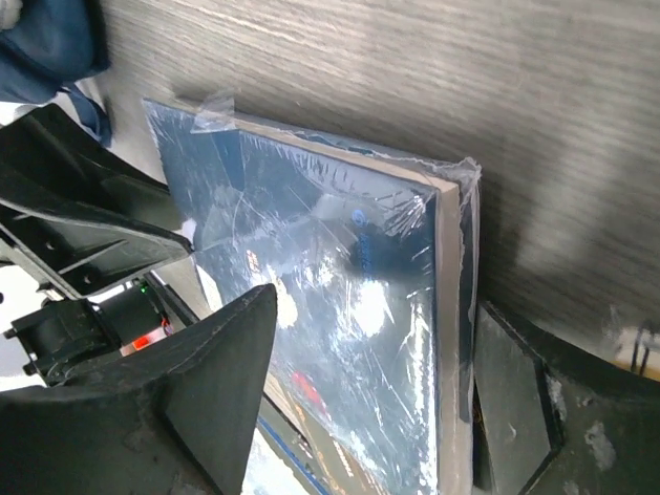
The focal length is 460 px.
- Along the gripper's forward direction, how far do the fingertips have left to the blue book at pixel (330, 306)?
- 0.7 centimeters
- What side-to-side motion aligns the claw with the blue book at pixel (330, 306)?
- 1.5 centimeters left
